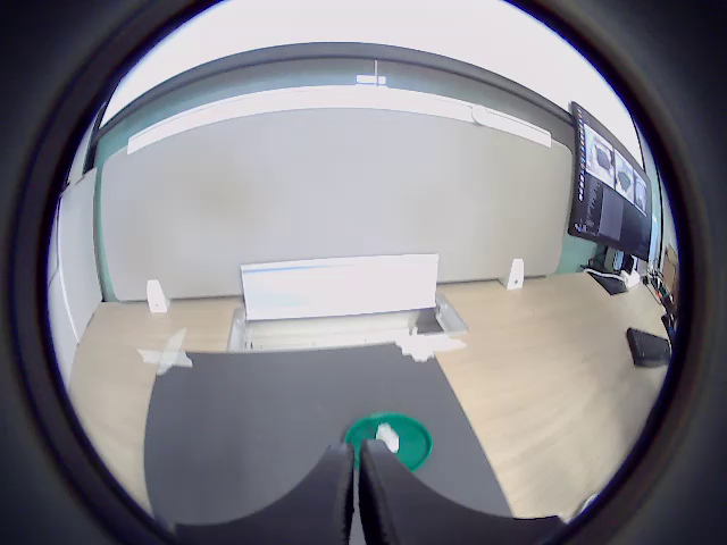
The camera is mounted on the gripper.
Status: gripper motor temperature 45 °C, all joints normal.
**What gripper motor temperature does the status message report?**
45 °C

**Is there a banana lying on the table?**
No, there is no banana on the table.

**What is the distance between the wooden table near (546, 376) and the spot at (604, 335), measured point to point (meters)? Just the number.**
0.238

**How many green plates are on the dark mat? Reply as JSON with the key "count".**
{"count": 1}

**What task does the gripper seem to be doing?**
Handling a small white object at a green dish

